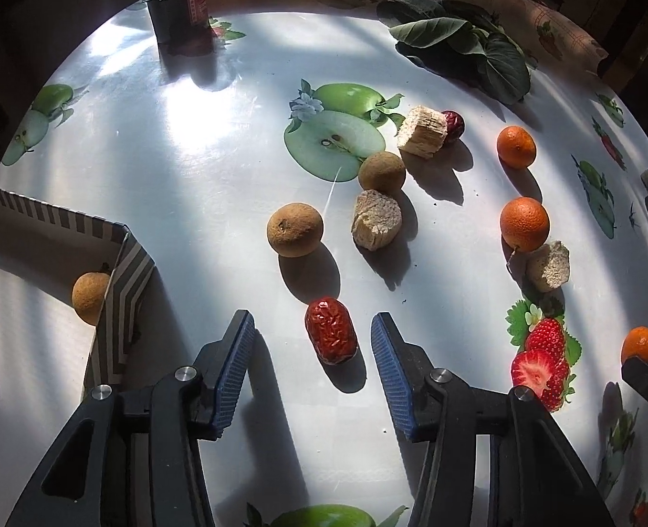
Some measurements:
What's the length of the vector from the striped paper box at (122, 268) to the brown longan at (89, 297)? 0.024 m.
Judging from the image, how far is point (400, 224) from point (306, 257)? 0.048 m.
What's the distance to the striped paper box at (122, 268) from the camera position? 0.095 m.
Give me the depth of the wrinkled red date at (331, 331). 0.115 m.
